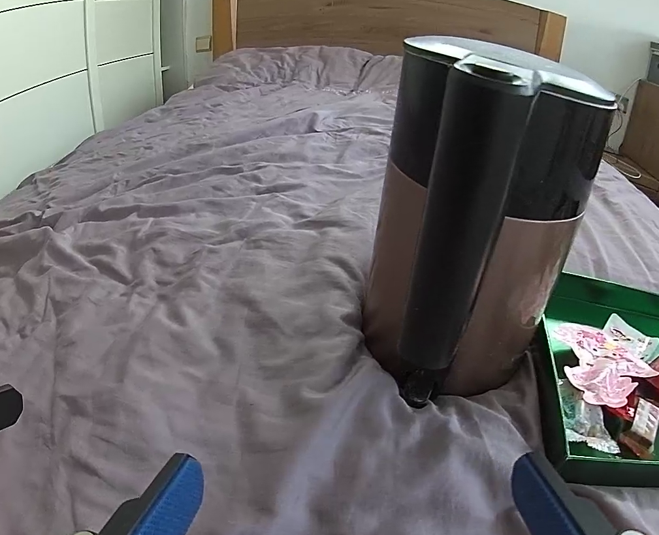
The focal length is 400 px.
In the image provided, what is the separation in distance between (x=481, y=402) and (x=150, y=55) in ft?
6.546

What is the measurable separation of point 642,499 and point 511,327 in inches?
6.29

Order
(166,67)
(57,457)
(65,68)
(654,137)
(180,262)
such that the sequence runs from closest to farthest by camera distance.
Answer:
(57,457)
(180,262)
(65,68)
(654,137)
(166,67)

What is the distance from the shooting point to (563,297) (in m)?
0.367

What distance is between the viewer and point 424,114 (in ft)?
0.649

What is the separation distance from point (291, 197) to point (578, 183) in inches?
13.81

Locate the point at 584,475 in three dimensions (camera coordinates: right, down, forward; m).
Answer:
(0.166, 0.128, 0.195)

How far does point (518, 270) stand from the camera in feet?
0.712

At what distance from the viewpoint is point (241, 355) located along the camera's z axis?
0.964 ft

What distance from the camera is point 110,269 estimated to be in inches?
14.91

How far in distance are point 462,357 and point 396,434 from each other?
0.072 m

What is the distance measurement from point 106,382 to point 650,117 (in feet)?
6.857

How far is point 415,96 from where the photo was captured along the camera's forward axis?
0.201 m

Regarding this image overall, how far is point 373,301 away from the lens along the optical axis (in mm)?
313

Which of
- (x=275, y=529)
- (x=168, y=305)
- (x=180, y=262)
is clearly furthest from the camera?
(x=180, y=262)

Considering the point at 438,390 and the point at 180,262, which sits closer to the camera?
the point at 438,390

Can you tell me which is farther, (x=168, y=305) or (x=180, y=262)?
(x=180, y=262)

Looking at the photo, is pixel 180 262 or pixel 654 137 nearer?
pixel 180 262

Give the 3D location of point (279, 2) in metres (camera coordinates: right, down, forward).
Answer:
(-0.244, -1.226, 1.533)

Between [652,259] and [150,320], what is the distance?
2.015ft

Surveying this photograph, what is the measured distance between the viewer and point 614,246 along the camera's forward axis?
453mm

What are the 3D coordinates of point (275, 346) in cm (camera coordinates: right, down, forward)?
(-4.1, 5.9, 30.1)

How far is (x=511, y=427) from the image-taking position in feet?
0.756
